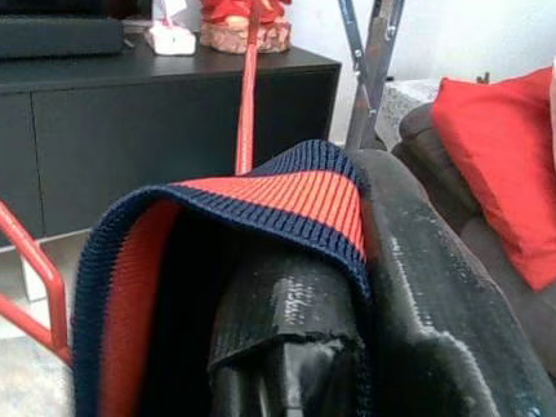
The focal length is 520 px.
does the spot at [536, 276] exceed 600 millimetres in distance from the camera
yes
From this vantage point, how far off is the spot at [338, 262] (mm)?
60 millimetres
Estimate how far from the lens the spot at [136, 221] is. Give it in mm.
67 millimetres
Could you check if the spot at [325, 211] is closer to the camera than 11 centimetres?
yes
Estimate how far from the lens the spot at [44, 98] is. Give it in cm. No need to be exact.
93 centimetres
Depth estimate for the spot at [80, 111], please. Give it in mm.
982 millimetres
